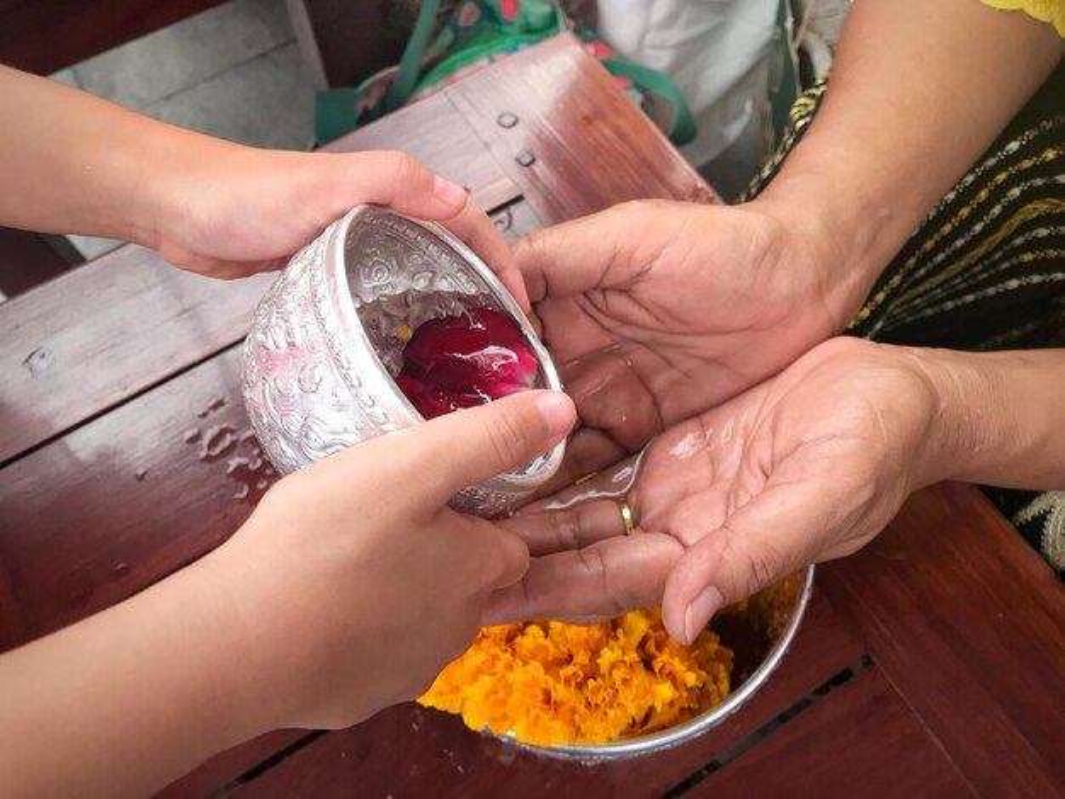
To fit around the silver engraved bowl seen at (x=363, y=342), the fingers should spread 11 centimetres.
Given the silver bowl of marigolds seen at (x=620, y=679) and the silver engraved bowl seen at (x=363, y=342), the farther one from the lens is the silver bowl of marigolds.
